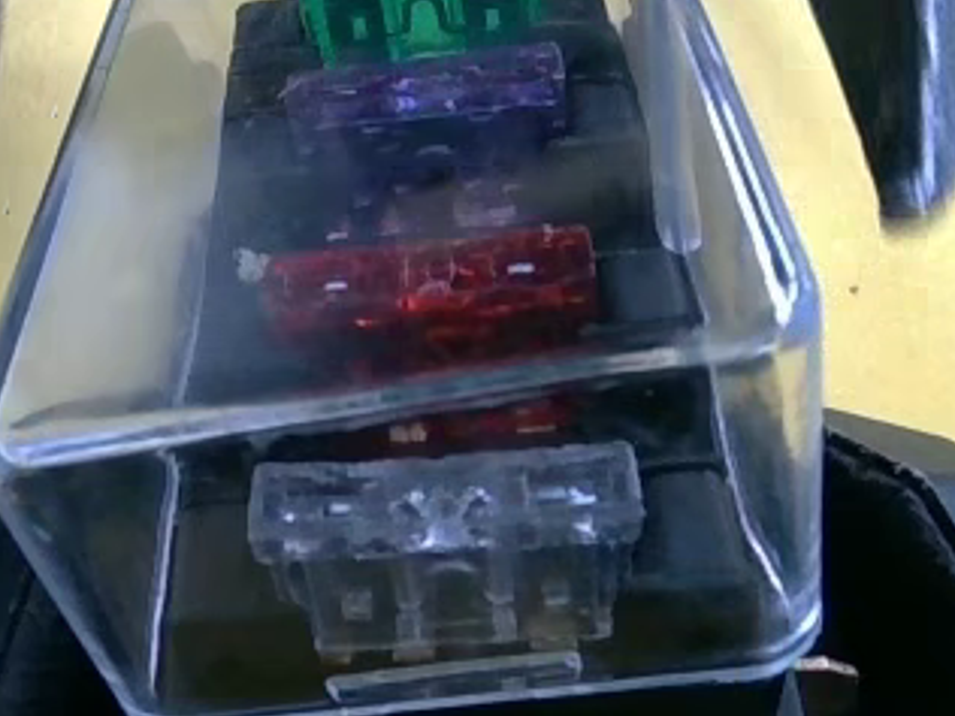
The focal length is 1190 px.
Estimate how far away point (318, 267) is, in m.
0.070
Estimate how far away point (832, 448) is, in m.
0.081
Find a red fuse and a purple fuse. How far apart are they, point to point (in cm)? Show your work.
Red fuse: at (485, 297), depth ≈ 6.6 cm
Purple fuse: at (457, 116), depth ≈ 8.4 cm
Offset in the image plane ≈ 1.4 cm
Depth offset = 8.4 − 6.6 = 1.8 cm
Straight-line distance = √(offset in the image plane² + depth offset²) = √(1.4² + 1.8²) = 2.3 cm
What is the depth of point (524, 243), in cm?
7.0
